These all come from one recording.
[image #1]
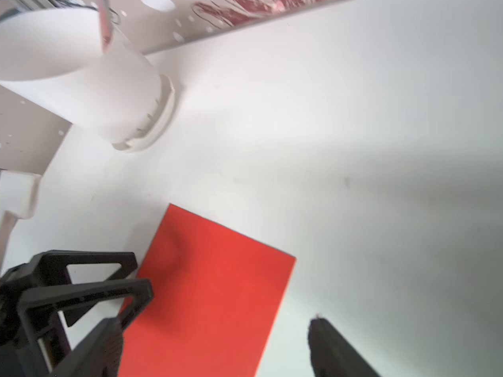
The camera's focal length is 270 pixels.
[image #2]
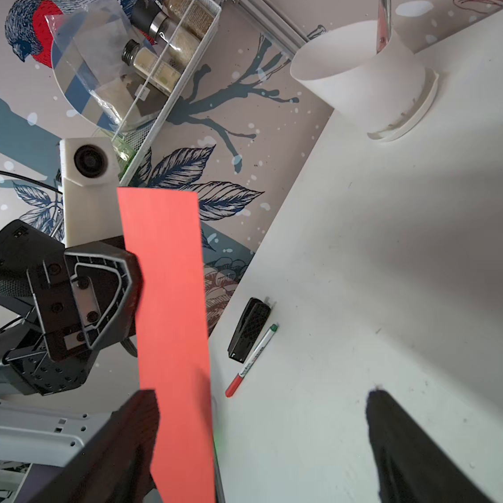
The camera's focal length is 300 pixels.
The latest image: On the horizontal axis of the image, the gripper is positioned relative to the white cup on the left.
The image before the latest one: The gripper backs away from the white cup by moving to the right.
